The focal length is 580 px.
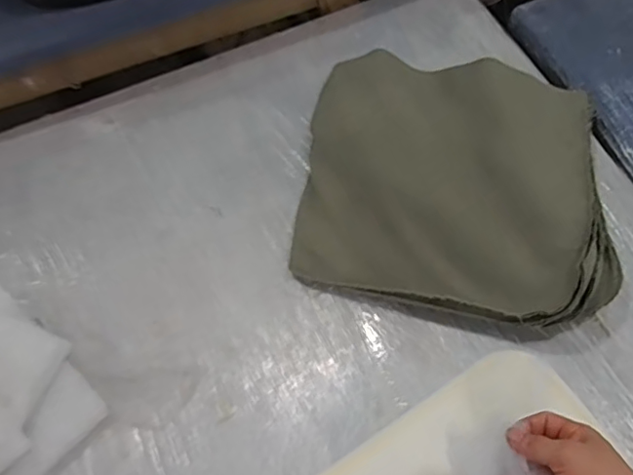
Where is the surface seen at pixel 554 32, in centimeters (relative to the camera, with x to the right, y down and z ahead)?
(43.9, -37.5, 102.3)

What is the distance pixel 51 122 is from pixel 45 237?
0.814 ft

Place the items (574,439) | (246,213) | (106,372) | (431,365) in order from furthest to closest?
(246,213) > (106,372) > (431,365) > (574,439)

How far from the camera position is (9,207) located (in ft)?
3.519

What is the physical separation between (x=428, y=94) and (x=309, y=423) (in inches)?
21.47

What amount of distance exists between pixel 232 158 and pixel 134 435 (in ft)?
1.565

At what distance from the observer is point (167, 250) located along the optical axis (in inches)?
39.06

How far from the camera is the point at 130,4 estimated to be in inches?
45.13

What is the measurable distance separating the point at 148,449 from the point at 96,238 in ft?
1.244

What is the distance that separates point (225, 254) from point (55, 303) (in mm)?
257

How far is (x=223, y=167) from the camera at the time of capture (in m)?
1.044

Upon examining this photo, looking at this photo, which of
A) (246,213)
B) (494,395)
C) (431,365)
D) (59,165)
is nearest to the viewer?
(494,395)

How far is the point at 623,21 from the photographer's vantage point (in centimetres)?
101.0

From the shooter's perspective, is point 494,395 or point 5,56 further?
point 5,56

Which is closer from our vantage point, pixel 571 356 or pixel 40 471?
pixel 571 356

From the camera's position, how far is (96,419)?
2.721ft

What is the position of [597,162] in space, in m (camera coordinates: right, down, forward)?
(0.455, -0.122, 0.880)

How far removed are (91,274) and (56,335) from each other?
119mm

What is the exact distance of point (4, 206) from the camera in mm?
1076

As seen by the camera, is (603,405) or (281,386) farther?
(281,386)

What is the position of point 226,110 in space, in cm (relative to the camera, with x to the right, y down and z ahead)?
(-15.3, -22.5, 110.0)

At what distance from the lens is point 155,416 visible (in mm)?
818

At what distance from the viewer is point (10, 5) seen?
1.159 m
